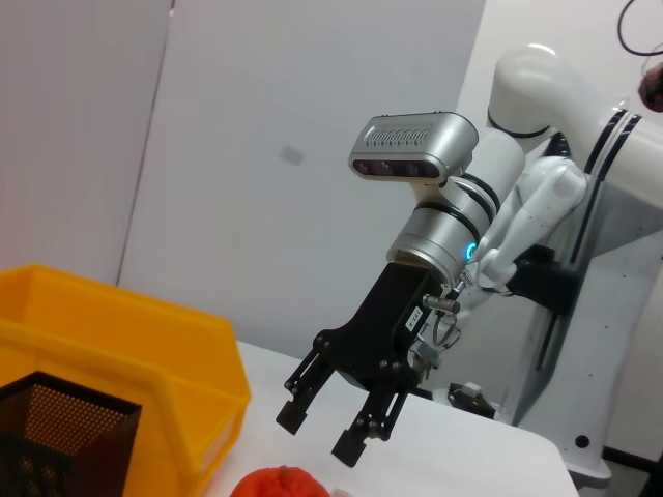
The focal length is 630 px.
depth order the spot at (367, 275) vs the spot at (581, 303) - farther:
The spot at (581, 303)
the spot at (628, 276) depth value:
2.0 m
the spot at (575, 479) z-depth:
2.1 m
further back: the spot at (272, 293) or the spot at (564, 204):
The spot at (564, 204)
